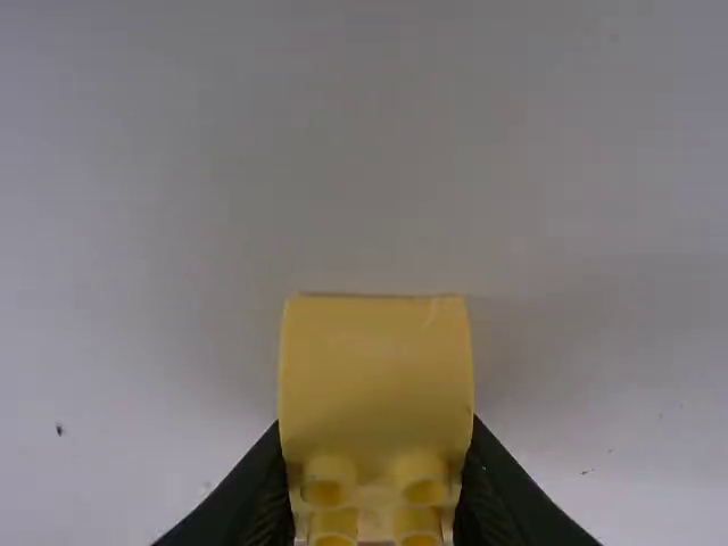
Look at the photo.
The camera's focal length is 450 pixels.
Question: Work out how the tool tip must move in its own frame to touch the yellow block at (375,377).
[A] 0.0 cm left, then 2.6 cm down, then 1.2 cm back [B] 0.0 cm left, then 2.6 cm up, then 1.2 cm back
Answer: B

